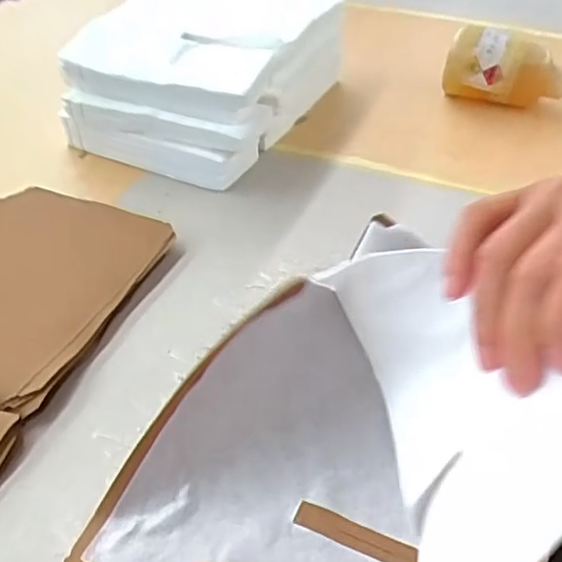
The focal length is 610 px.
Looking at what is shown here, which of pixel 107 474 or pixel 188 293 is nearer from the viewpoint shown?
pixel 107 474

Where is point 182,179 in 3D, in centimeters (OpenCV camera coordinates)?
(-8.4, -8.6, 51.8)

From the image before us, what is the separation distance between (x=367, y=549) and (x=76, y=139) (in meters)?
0.425

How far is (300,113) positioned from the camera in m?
0.599

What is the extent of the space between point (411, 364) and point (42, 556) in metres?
0.206

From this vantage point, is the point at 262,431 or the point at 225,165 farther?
the point at 225,165

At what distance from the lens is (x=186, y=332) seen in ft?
1.314

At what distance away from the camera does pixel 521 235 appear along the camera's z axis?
0.249 m

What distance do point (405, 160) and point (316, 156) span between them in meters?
0.078

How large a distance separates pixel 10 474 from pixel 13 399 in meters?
0.042

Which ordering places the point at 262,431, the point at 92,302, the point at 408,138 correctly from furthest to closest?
the point at 408,138 → the point at 92,302 → the point at 262,431

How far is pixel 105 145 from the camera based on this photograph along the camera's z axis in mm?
534

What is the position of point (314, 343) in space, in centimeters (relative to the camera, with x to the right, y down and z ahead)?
(1.9, 3.5, 33.6)

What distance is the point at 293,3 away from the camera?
1.954ft

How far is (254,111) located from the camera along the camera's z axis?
489 mm

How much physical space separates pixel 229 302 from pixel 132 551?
0.575 ft

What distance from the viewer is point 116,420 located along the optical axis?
35.2cm

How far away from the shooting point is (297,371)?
1.097 ft

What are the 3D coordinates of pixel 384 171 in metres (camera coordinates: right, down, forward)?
(0.089, -0.094, 0.524)

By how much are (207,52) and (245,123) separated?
84 mm

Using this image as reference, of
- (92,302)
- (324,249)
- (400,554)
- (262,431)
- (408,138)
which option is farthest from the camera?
(408,138)

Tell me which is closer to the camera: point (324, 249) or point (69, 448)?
point (69, 448)

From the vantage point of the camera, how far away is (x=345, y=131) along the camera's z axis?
0.559 metres
